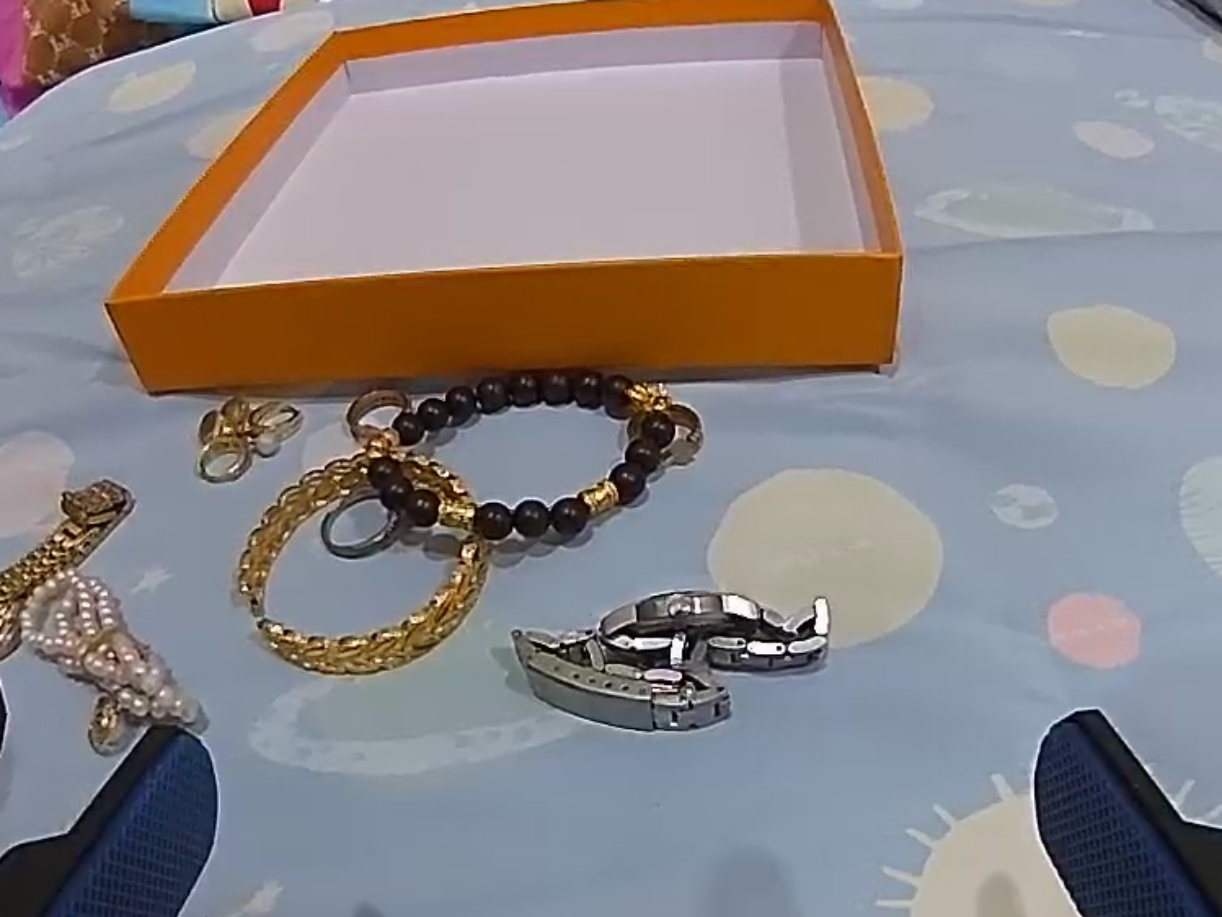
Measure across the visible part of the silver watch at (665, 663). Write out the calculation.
Real size: about 5.7 cm
Opposite edges: (533, 688), (828, 633)
Size in pixels = sqrt((828 - 533)^2 + (688 - 633)^2) = 300 px
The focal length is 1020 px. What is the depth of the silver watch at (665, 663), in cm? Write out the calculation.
Distance = focal length * real size / size in pixels = 1020 * 5.7 / 300 = 19.4 cm
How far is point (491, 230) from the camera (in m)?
0.311
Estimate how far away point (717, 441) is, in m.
0.233
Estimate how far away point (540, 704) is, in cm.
18.8
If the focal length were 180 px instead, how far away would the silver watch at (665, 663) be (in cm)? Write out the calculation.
Distance = focal length * real size / size in pixels = 180 * 5.7 / 300 = 3.4 cm
